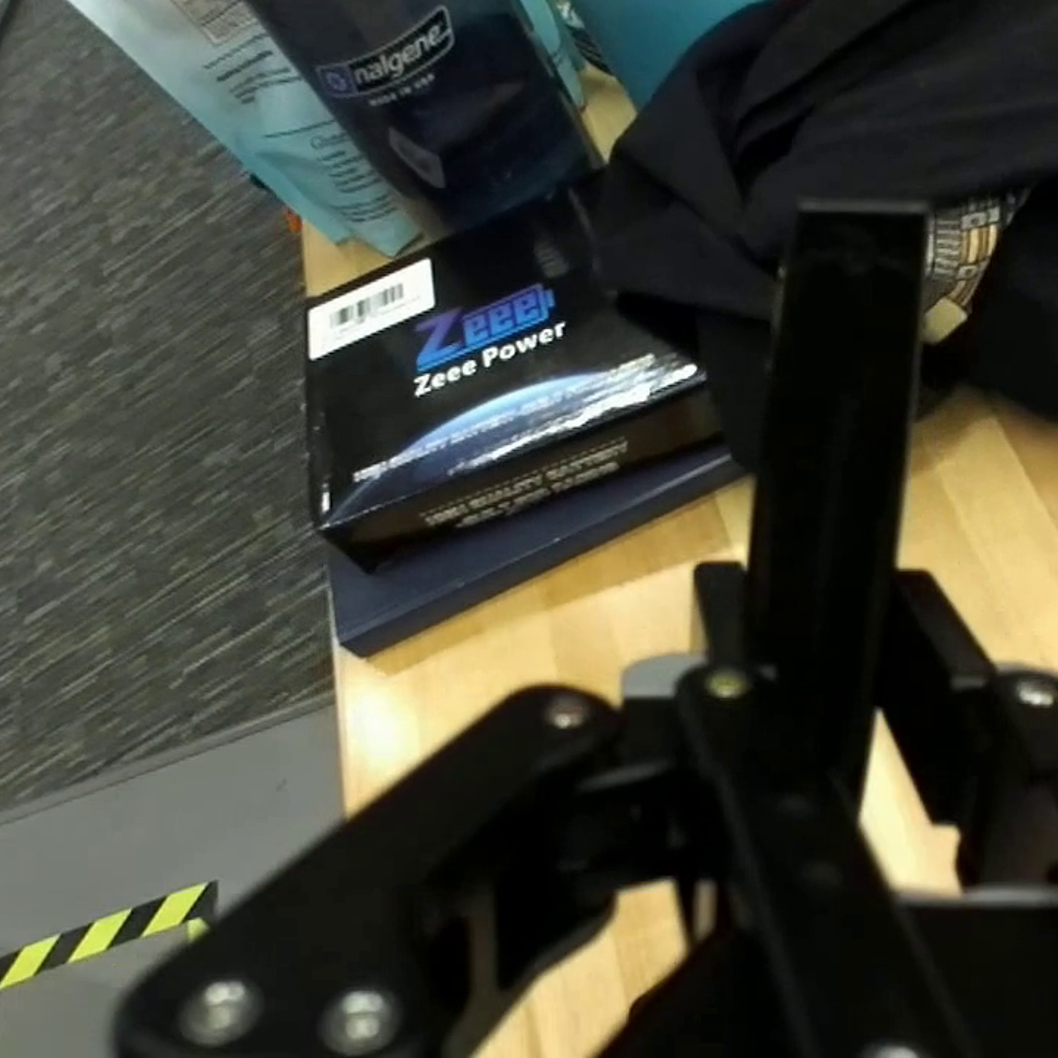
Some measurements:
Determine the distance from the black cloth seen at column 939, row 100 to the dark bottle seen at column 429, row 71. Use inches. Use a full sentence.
The vector from the black cloth seen at column 939, row 100 to the dark bottle seen at column 429, row 71 has a length of 7.9 in.
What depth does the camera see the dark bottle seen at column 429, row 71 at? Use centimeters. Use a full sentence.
From the viewpoint of this photo, the dark bottle seen at column 429, row 71 is 43.1 cm away.
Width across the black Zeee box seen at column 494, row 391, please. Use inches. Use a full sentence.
Measured across, the black Zeee box seen at column 494, row 391 comes to 5.8 in.
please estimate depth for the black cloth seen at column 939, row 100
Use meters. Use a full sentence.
Relative to the camera, the black cloth seen at column 939, row 100 sits at a depth of 0.357 m.
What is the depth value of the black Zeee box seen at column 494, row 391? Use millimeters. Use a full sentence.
In this image, the depth of the black Zeee box seen at column 494, row 391 is roughly 426 mm.
